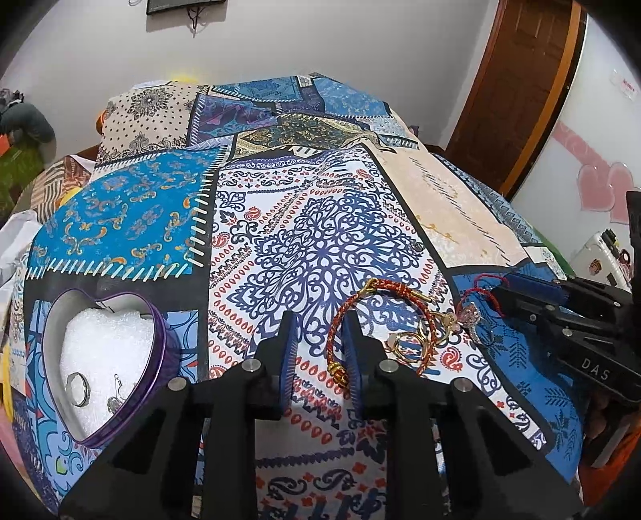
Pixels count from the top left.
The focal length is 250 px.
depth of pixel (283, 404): 0.07 m
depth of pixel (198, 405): 0.06 m
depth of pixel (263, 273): 0.17 m
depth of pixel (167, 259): 0.17 m
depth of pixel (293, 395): 0.09 m
